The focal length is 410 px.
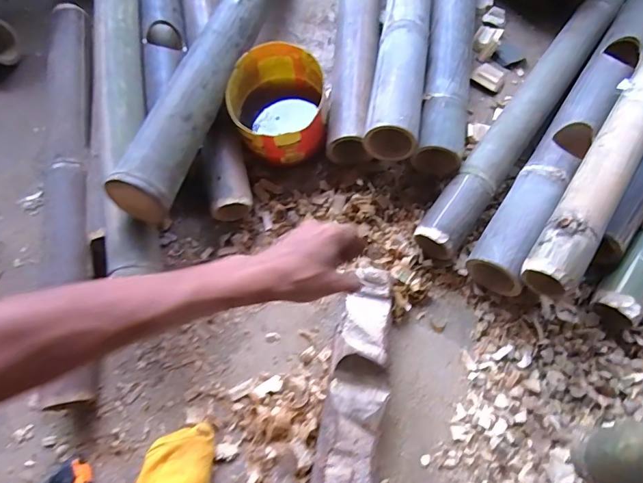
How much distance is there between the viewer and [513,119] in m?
0.58

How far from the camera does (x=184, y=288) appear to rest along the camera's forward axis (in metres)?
0.29

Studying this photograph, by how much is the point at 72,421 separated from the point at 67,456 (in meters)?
0.04

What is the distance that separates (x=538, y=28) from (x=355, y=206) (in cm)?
47.8

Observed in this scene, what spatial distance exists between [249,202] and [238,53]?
0.21 meters

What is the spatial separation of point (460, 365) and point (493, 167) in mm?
266

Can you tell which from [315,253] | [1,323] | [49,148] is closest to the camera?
[1,323]

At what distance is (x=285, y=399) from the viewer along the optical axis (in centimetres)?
51.9

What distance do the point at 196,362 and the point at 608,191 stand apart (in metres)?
0.55

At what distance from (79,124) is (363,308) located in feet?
1.63

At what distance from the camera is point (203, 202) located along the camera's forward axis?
0.62 metres

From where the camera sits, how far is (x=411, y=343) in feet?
1.76

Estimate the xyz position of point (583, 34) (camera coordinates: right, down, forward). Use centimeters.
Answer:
(41.1, -32.4, 63.0)

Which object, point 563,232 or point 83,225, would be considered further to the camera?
point 83,225

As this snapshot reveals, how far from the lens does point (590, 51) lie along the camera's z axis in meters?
0.63

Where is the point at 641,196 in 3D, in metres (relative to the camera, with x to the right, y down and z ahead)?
(0.405, -0.057, 0.504)

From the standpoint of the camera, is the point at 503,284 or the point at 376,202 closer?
the point at 503,284

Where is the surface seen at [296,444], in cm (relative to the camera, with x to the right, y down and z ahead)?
(-2.9, 23.6, 48.1)

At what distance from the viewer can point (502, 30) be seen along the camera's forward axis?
691 millimetres

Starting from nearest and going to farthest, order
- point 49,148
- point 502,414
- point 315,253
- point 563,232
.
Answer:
point 315,253 < point 563,232 < point 502,414 < point 49,148

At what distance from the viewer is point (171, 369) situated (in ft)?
1.81

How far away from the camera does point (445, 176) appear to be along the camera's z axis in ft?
1.96

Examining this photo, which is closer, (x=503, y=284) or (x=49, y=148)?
(x=503, y=284)
